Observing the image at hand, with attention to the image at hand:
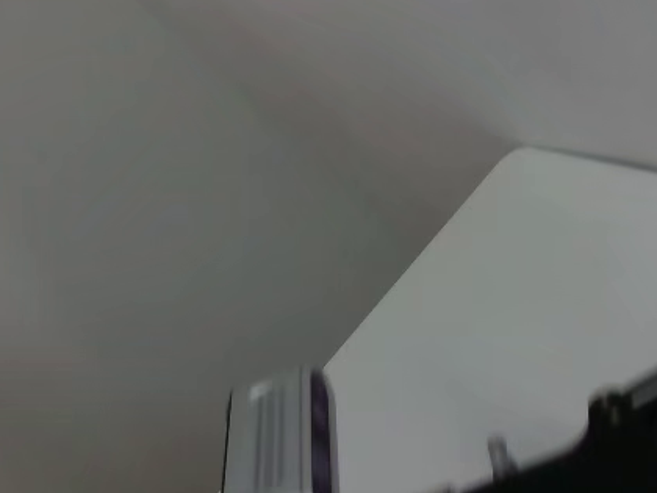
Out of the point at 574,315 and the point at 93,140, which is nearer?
the point at 574,315

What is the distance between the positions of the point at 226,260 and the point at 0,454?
16.55 inches

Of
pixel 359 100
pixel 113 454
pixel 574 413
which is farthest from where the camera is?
pixel 113 454

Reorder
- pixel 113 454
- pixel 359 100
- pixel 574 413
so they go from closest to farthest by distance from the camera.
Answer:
pixel 574 413 → pixel 359 100 → pixel 113 454

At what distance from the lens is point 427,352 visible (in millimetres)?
760

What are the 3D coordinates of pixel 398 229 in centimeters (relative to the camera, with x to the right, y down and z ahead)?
(10.7, -2.6, 145.3)

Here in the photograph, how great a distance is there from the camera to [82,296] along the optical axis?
4.626 ft

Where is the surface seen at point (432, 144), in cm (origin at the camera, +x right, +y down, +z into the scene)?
(11.1, -10.8, 99.8)

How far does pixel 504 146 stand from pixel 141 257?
0.737m

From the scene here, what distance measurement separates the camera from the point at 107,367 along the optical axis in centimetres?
144.2

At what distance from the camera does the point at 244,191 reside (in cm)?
149.6

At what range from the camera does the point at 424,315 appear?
0.798m

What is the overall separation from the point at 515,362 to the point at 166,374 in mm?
899

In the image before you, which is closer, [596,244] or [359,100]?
[596,244]

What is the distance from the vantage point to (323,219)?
1.565 metres

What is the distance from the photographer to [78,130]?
1376 millimetres

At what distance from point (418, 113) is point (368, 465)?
377 mm

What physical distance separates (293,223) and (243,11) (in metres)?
0.534

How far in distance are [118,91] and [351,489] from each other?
2.789 ft

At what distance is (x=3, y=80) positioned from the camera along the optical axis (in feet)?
4.356

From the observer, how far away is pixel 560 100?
27.05 inches

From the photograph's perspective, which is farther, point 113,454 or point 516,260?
point 113,454

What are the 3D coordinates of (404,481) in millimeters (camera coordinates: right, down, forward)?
(54, 166, 678)
